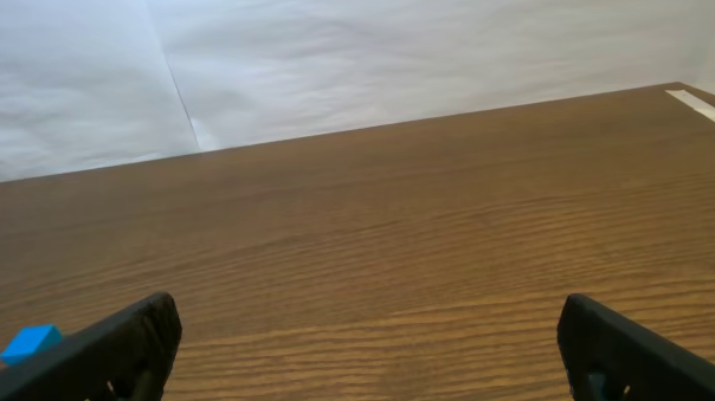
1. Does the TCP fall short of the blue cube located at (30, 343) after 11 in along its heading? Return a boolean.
False
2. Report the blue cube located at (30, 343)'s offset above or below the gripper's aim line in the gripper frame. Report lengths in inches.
Down 6.8 in
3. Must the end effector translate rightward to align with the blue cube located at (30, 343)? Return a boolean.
False
